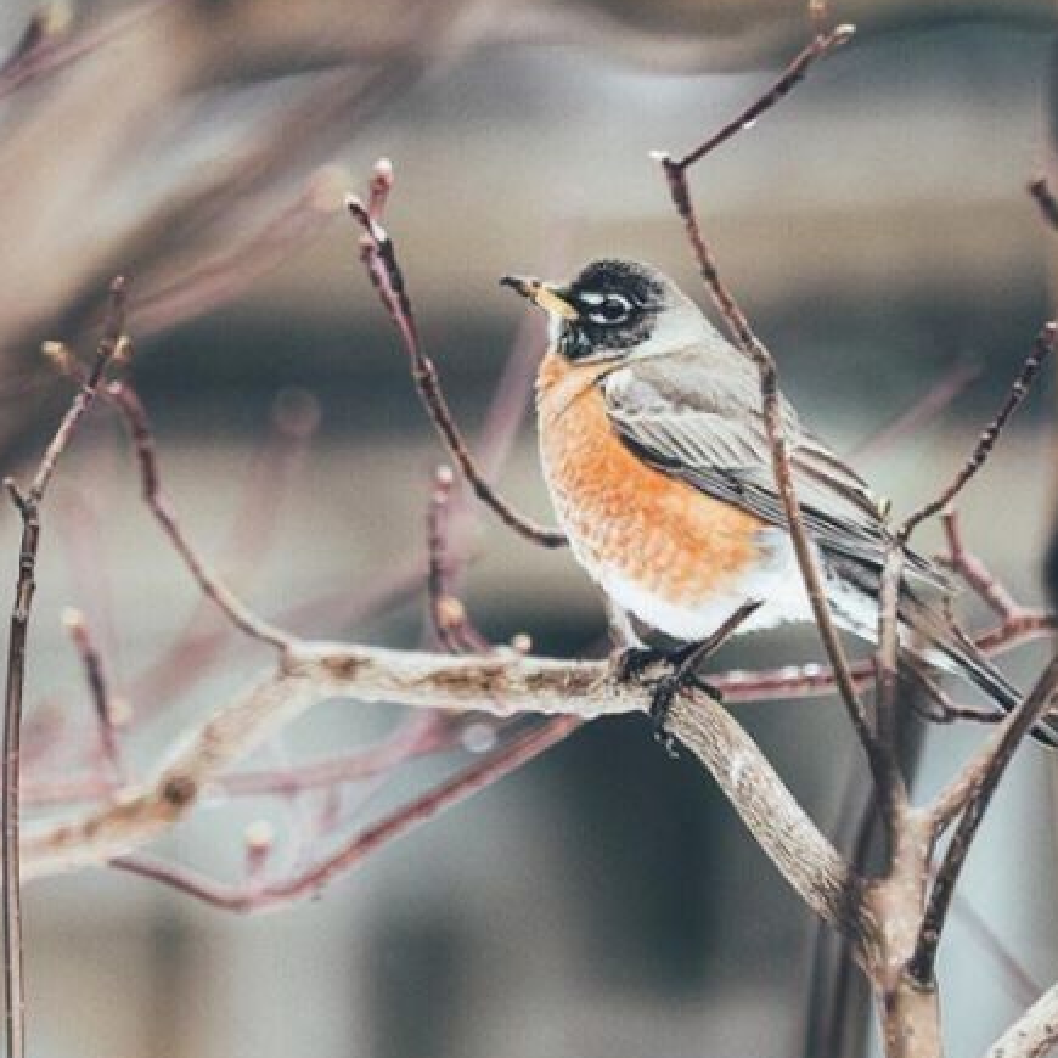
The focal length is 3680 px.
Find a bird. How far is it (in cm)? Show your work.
Position in the image: (706, 487)
Edges: (502, 283), (1051, 740)
Span in the image = sqrt((1051 - 502)^2 + (740 - 283)^2) = 714 px
True span: about 25.1 cm
Distance from the camera = focal length * true span / span in the image = 3680 * 25.1 / 714 = 129.4 cm
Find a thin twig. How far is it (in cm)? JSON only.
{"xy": [15, 679], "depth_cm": 97.1}
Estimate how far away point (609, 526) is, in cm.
128.3
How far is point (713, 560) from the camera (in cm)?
126.5
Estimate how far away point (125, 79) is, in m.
1.14
